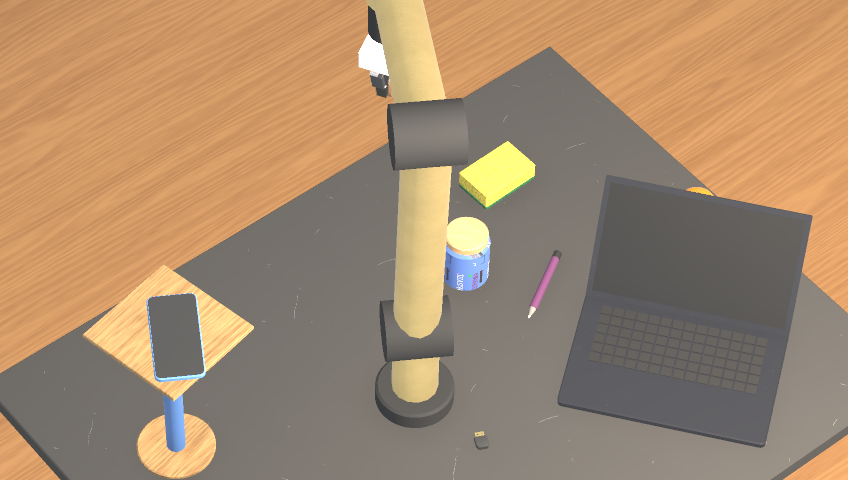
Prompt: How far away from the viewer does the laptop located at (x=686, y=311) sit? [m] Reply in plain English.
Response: I'd say 4.99m.

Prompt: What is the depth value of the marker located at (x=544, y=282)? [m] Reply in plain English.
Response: 5.02m, roughly.

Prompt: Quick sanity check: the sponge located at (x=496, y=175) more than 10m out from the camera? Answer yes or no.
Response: no

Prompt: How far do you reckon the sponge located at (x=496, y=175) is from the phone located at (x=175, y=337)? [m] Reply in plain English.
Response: Roughly 0.77m.

